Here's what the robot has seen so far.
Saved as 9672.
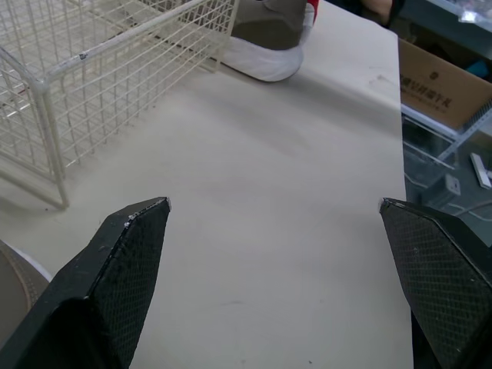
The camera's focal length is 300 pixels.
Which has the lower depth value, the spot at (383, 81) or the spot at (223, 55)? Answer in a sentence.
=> The nearer to the camera, of the spot at (383, 81) and the spot at (223, 55), is the spot at (223, 55).
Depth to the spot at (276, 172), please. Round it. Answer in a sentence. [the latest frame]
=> Along the camera's viewing axis, the spot at (276, 172) is 30cm out.
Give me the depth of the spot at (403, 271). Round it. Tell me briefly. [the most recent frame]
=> The depth of the spot at (403, 271) is 9cm.
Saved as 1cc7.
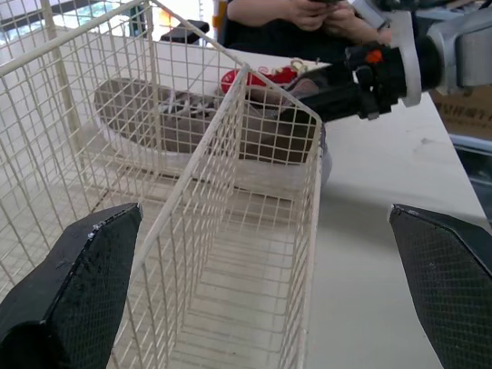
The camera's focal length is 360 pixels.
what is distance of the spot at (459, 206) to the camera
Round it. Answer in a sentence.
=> From where the picture was taken, the spot at (459, 206) is about 39cm away.
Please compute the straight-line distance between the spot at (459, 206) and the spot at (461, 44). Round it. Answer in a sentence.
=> Between the spot at (459, 206) and the spot at (461, 44), the distance is 18cm.
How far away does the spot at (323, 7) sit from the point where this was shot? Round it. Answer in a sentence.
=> As far as I can tell, the spot at (323, 7) is 88cm from the camera.
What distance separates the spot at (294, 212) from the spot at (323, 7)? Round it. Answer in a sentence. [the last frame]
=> The distance separating the spot at (294, 212) and the spot at (323, 7) is roughly 71cm.
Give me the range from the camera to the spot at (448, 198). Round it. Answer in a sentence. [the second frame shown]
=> The distance from the camera to the spot at (448, 198) is 40cm.
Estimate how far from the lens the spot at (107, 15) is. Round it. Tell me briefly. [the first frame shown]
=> Measured from the camera, the spot at (107, 15) is 36cm away.
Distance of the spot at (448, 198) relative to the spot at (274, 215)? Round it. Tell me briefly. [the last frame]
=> Straight-line distance, the spot at (274, 215) to the spot at (448, 198): 20cm.
